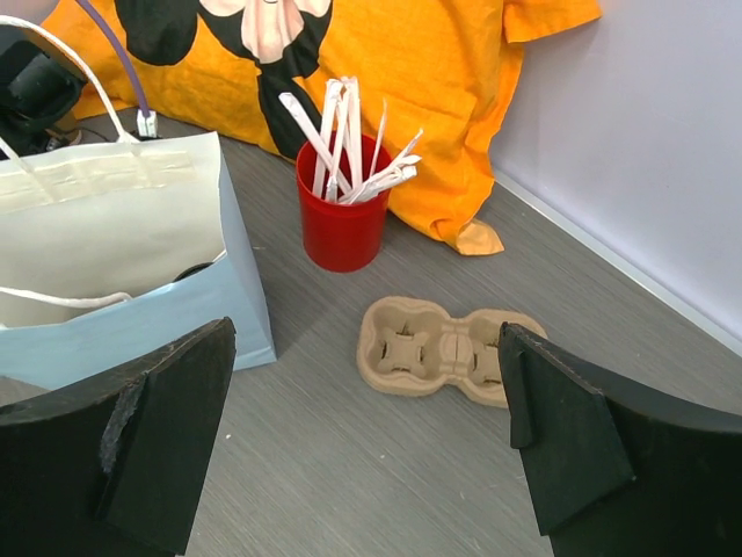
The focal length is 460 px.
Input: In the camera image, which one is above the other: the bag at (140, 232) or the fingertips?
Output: The bag at (140, 232) appears above the fingertips in the camera image.
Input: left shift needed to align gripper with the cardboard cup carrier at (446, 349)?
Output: Nope.
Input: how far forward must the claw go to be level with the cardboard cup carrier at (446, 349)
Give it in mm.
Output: Roughly 178 mm ahead of the tips.
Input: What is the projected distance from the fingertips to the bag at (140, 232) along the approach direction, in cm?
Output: Approximately 23.3 cm.
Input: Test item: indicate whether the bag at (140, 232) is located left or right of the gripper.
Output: Left, I think.
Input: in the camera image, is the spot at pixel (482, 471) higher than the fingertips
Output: Nope.
